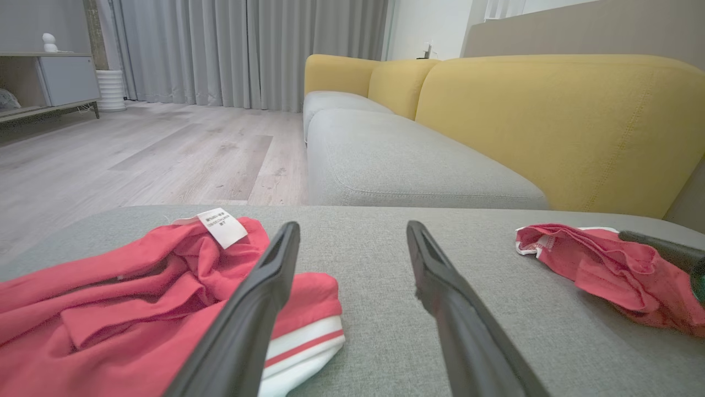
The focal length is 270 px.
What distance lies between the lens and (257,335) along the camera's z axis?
2.86 inches

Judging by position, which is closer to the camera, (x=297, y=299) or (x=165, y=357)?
(x=165, y=357)

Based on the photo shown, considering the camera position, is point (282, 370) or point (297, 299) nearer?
point (282, 370)

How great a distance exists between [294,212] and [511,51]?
1.449 metres

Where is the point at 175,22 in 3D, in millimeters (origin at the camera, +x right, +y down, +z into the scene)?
(-1883, -1991, 2753)

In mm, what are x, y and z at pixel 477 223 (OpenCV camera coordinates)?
(173, 19, 371)

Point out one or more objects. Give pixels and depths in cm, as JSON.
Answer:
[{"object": "low cabinet", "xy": [61, 76], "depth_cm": 171.4}, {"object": "white ribbed cylinder", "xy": [110, 87], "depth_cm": 228.8}]

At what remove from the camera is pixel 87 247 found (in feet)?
0.881

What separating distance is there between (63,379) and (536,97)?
1.002 m

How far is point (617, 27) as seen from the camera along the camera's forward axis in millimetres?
808

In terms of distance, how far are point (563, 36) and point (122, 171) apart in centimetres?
202.9

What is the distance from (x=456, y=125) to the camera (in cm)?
113.8

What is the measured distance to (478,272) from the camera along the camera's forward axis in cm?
26.4

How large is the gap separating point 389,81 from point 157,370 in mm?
2152

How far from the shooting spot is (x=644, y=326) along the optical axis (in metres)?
0.216

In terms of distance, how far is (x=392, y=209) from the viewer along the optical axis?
397mm

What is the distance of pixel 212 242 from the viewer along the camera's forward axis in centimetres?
20.5
